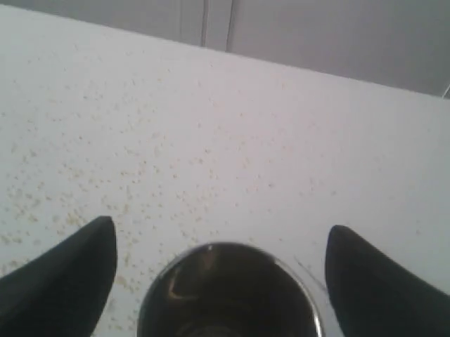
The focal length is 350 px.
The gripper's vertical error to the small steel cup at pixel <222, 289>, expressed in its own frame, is 4.0 cm down.
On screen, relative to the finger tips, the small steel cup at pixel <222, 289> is lower.
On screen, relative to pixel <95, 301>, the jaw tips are higher.
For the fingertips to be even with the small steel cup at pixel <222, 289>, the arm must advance 1 inch.
